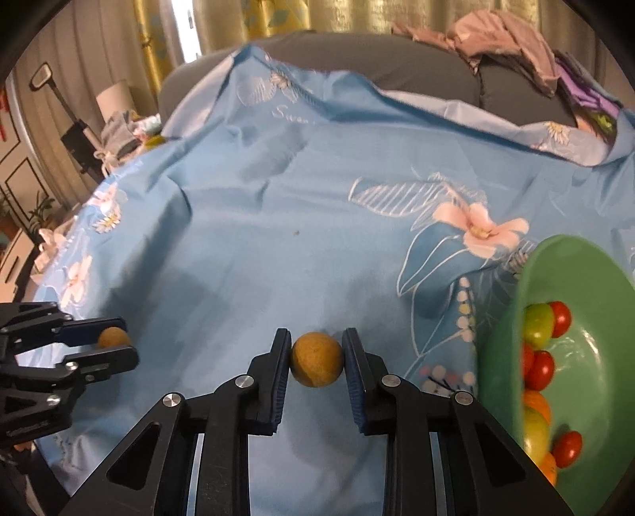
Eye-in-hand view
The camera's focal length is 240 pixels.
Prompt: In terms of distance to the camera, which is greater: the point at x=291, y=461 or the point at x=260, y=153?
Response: The point at x=260, y=153

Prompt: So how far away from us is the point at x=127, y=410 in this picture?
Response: Approx. 13 centimeters

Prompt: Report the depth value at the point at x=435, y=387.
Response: Approx. 11 centimeters

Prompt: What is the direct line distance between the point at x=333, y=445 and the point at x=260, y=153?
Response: Approx. 29 centimeters

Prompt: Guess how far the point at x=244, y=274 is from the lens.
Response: Approx. 20 centimeters

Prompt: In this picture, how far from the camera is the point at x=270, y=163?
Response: Approx. 26 centimeters

